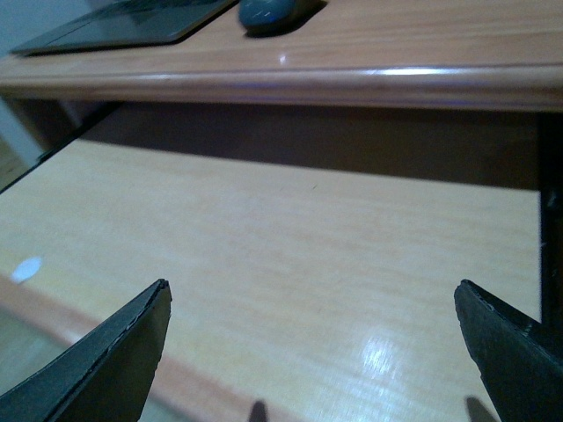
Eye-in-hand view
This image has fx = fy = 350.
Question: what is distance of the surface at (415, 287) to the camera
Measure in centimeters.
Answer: 18.8 centimeters.

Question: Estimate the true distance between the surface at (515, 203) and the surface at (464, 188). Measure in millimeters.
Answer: 30 millimeters.

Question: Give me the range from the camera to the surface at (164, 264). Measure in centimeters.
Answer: 24.1 centimeters.

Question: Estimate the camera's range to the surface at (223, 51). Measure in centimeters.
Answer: 28.8 centimeters.

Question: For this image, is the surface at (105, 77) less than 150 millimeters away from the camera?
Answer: No.

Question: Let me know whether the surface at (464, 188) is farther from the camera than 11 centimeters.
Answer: Yes.

